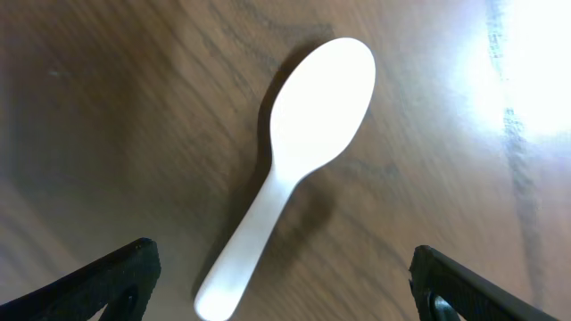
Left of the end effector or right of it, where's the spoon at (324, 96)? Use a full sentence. In the photo, the spoon at (324, 96) is found to the right of the gripper.
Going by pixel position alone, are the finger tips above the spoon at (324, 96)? No.
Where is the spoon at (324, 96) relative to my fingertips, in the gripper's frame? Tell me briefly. It's 1.6cm right, 4.6cm up and 4.1cm forward in the gripper's frame.
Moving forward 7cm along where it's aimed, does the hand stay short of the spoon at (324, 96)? no
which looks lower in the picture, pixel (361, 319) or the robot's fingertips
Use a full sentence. Pixel (361, 319) is lower in the picture.
